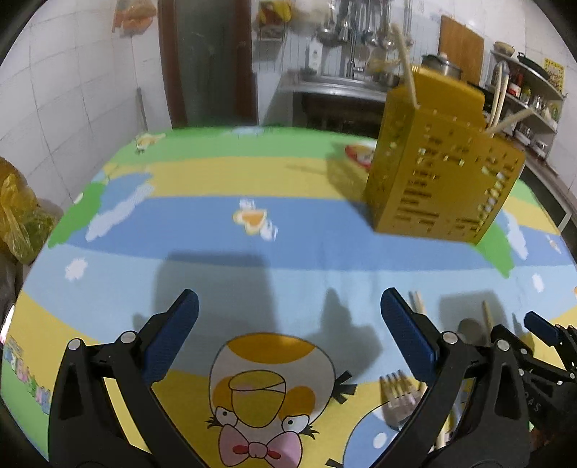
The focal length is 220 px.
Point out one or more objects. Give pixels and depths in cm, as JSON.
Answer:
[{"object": "mustard-yellow utensil holder", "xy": [444, 173], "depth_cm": 15.4}, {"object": "tabletop", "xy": [216, 216], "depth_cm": 22.3}]

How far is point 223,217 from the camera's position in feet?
0.733

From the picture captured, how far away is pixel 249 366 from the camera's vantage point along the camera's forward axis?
0.127 meters

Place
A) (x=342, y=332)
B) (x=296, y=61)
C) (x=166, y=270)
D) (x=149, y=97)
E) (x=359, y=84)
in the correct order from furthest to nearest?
(x=149, y=97) → (x=296, y=61) → (x=359, y=84) → (x=166, y=270) → (x=342, y=332)

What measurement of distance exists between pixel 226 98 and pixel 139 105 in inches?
26.56

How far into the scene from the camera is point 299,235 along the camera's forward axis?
8.19 inches

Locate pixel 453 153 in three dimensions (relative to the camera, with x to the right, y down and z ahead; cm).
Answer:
(13.5, -6.2, 13.9)

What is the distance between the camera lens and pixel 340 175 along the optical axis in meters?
0.281

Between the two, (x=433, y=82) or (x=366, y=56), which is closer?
(x=433, y=82)

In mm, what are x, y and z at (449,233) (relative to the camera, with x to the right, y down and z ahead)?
(177, 5, 200)

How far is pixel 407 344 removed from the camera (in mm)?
75

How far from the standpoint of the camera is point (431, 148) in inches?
5.57

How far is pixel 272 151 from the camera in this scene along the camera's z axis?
322 millimetres

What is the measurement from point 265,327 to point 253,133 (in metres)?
0.333

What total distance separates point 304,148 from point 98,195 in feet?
1.111

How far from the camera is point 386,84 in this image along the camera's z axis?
1.020m

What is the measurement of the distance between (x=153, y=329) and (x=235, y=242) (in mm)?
134

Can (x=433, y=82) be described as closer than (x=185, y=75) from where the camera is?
Yes
